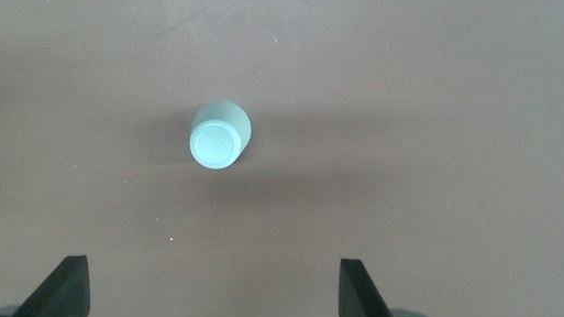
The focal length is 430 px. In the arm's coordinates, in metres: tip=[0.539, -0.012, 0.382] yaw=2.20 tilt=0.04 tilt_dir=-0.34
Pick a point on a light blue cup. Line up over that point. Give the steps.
Light blue cup: pixel (220, 133)
Spot straight below the gripper: (246, 121)
Error right in the picture ≈ -0.026 m
Error up in the picture ≈ -0.003 m
Picture right, in the arm's axes = (cos(yaw), sin(yaw)) = (cos(2.20), sin(2.20)) = (-0.589, 0.808)
Picture up, in the arm's axes = (-sin(yaw), cos(yaw)) = (-0.808, -0.589)
Move = error right × picture right + error up × picture up = -0.026 × (-0.589, 0.808) + (-0.003) × (-0.808, -0.589) = (0.018, -0.019) m
Goal = tip + move = (0.539, -0.012) + (0.018, -0.019) = (0.557, -0.031) m
Length of the move = √(0.018² + (-0.019)²) = 0.026 m
Lined up to begin with (within 0.02 m)? 0.026 ≥ 0.02, so no
